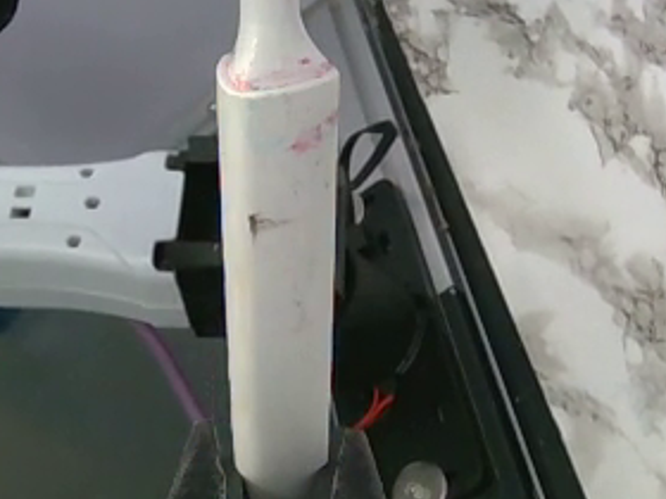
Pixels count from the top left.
Question: Guess how far the spot at x=541, y=340 is from the lens. I need it in meters. Roughly is fine.
Answer: 0.43

Question: Guess how far the spot at x=1, y=488 is from the lens. I need it in meters. Roughly is fine.
Answer: 0.67

Question: Guess how far the spot at x=112, y=79 is from the lens. I need it in meters. Roughly is fine.
Answer: 0.69

Question: Guess how far the spot at x=243, y=91 is from the lens. I need it in meters. Roughly is fine.
Answer: 0.09

